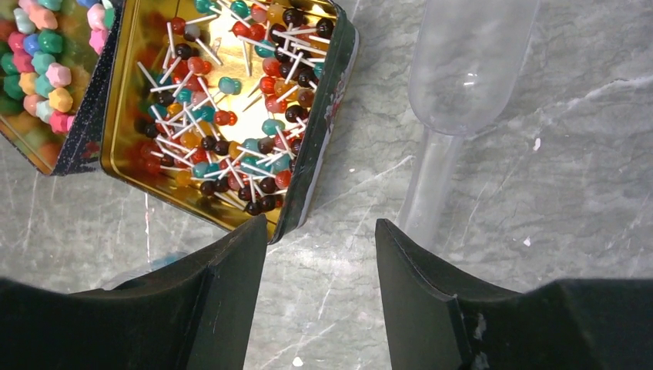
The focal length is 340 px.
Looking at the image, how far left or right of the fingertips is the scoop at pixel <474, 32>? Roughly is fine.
right by 10 cm
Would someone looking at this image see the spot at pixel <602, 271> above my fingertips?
no
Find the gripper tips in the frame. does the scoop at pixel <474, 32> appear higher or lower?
higher
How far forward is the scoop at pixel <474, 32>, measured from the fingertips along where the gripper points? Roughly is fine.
14 cm
